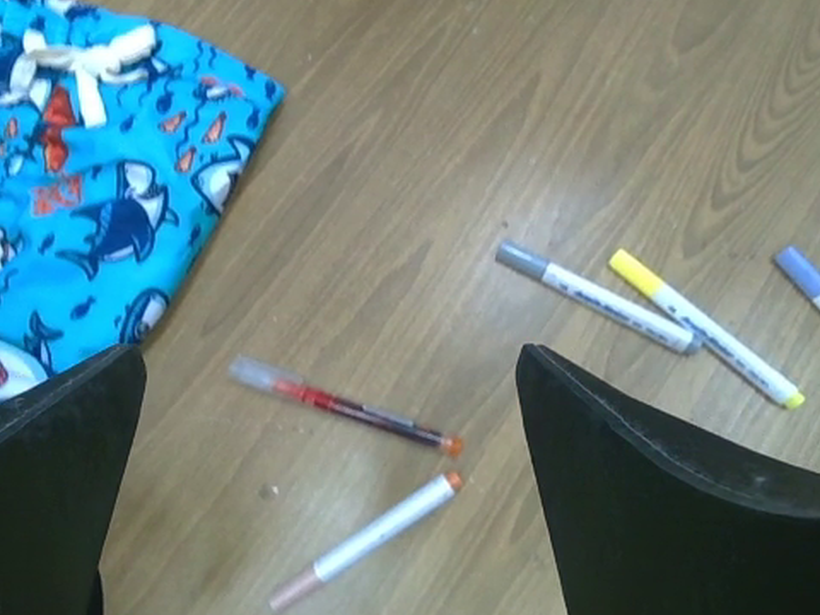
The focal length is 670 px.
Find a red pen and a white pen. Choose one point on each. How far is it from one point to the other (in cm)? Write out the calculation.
Red pen: at (274, 380), depth ≈ 39.5 cm
White pen: at (661, 328), depth ≈ 37.1 cm
Gap in the image plane ≈ 22.1 cm
Depth gap = 39.5 - 37.1 = 2.4 cm
Straight-line distance = √(gap in the image plane² + depth gap²) = √(22.1² + 2.4²) = 22.2 cm
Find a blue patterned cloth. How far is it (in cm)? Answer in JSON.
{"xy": [16, 216], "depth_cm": 42.3}
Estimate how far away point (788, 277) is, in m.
0.376
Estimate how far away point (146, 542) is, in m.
0.384
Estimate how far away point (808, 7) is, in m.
0.422
